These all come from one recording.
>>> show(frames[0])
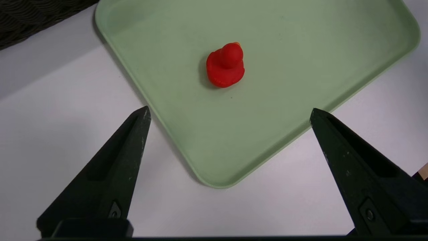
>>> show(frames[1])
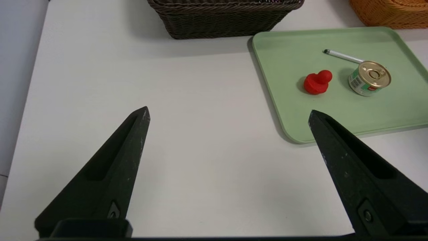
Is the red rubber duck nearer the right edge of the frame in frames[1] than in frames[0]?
yes

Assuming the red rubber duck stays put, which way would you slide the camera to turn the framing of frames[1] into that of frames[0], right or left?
right

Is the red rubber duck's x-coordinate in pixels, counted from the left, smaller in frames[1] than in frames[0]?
no

